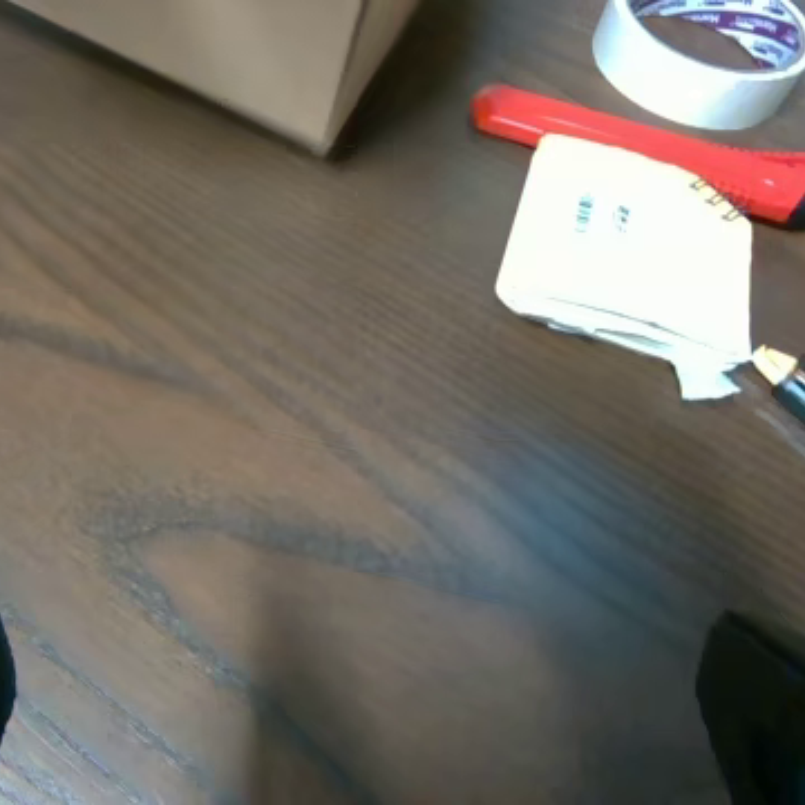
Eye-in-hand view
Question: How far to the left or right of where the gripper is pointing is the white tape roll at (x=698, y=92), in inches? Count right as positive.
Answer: 5.6

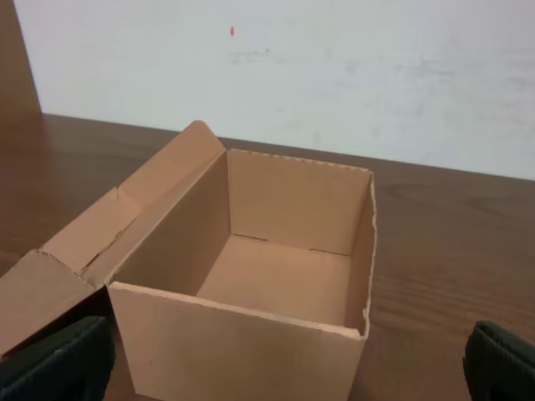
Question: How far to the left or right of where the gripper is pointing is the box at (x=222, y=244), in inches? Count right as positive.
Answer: -2.6

